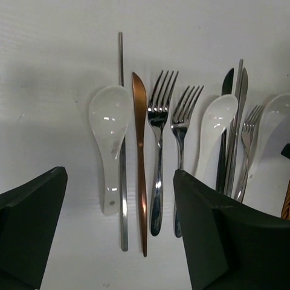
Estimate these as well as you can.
Question: How far am I from the white soup spoon @ 109,121, measured at the fingertips?
Answer: approx 9.2 cm

Question: How far am I from the copper knife @ 139,151, measured at the fingertips?
Answer: approx 10.9 cm

Question: How far am I from the slim silver stick @ 122,181, measured at the fingertips?
Answer: approx 10.7 cm

